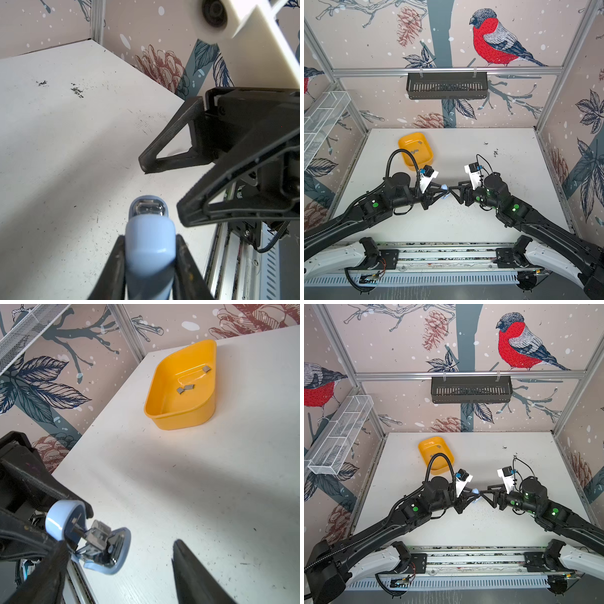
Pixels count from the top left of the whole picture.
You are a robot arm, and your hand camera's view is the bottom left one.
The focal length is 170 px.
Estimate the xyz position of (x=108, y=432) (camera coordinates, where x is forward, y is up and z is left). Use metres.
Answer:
(0.576, 0.072, 0.147)

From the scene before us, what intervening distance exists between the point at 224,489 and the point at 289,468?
0.093 m

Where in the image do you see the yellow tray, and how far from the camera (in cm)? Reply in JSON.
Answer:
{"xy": [179, 418], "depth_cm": 39.5}

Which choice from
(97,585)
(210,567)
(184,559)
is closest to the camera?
(184,559)

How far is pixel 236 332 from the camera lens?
0.553 metres

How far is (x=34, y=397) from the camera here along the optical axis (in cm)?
55.6

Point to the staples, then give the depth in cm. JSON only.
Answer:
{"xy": [180, 390], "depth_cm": 50.5}

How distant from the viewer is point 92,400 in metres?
0.718

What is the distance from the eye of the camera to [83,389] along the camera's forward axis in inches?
26.70

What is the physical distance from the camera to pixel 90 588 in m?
0.320

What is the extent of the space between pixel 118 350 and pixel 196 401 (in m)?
0.498

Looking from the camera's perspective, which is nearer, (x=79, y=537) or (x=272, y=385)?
(x=79, y=537)

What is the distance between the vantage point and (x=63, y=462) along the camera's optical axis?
60.5 cm

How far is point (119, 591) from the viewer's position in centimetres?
29.6

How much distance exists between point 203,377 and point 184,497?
0.327 m

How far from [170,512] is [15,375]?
632 mm

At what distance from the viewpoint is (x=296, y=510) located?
0.269 m

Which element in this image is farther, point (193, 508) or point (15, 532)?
point (193, 508)

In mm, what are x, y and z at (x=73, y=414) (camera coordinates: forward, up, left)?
(674, 162, 329)
